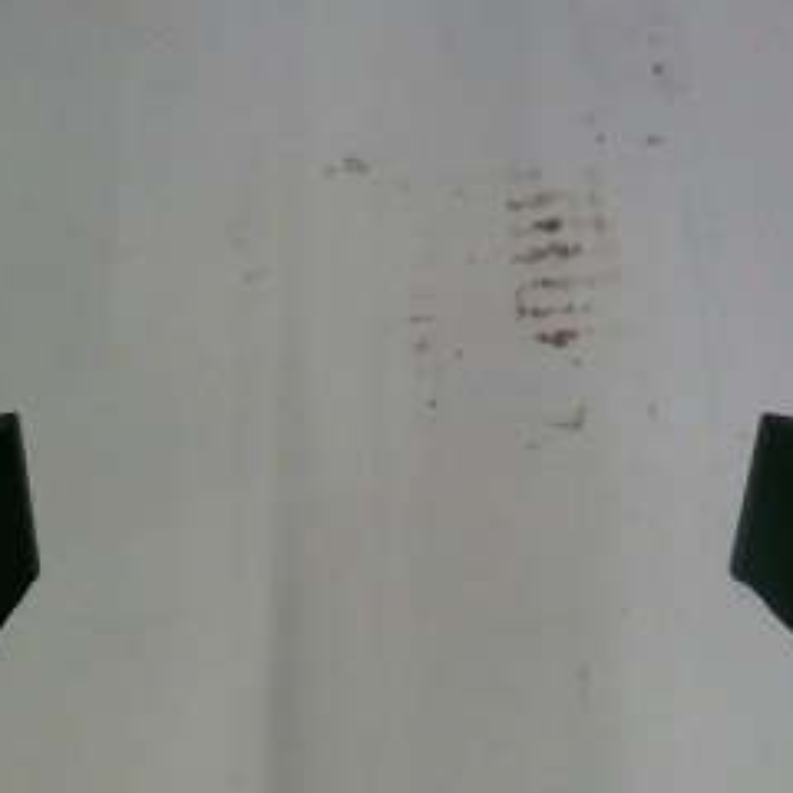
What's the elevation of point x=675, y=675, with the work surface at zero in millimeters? 0 millimeters
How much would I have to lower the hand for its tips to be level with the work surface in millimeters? 151 millimeters
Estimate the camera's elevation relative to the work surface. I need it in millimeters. 262 millimeters
